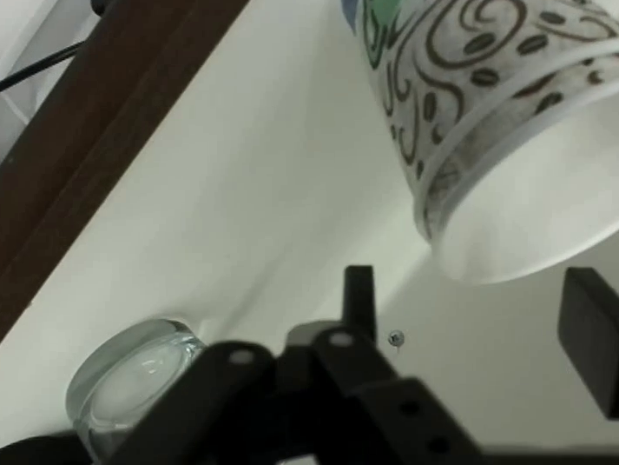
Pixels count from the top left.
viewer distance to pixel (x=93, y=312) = 11 in
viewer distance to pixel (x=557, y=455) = 4 in
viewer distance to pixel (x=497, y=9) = 7 in
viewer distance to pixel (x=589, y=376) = 6 in
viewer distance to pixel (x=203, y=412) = 4 in
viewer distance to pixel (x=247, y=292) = 14 in
